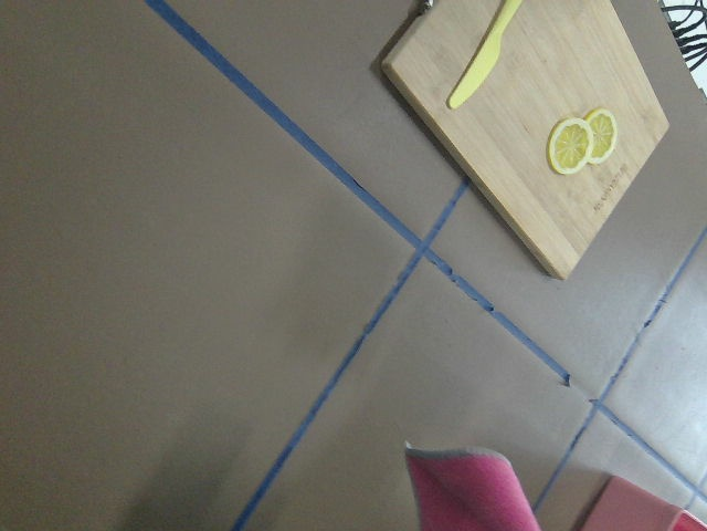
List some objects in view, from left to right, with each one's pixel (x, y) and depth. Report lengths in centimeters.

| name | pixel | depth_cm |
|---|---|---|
| yellow knife | [486, 56] | 47.5 |
| wooden cutting board | [558, 59] | 51.7 |
| lemon slice | [570, 142] | 54.8 |
| lemon slice | [602, 121] | 56.6 |

